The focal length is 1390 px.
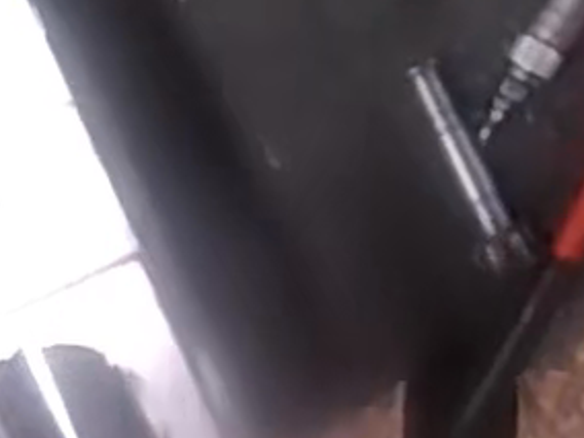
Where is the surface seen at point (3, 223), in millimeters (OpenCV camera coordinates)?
(-178, 3, 846)

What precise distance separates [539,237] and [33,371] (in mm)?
362

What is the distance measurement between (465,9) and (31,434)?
1.374 ft

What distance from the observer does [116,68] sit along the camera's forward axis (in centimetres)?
98.5

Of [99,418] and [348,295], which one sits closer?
[99,418]

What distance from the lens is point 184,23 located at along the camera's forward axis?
0.982 m

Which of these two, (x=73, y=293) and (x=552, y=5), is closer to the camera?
(x=73, y=293)

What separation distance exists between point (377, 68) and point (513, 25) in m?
0.097

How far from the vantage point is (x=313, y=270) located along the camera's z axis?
1.003m

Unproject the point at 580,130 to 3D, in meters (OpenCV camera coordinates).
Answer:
(0.204, -0.063, 1.009)

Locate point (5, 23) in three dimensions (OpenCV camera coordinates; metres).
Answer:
(-0.176, -0.120, 0.839)

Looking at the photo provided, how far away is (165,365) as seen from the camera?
0.843m

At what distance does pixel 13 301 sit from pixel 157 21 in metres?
0.245

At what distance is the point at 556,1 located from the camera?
96.0cm

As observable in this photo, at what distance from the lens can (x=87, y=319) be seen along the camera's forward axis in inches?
33.25

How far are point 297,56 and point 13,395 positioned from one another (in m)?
0.308

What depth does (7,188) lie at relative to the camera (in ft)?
2.775

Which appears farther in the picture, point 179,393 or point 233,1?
point 233,1

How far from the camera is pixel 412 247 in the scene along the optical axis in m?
1.013

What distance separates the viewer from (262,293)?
39.37 inches

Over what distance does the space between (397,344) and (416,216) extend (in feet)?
0.308
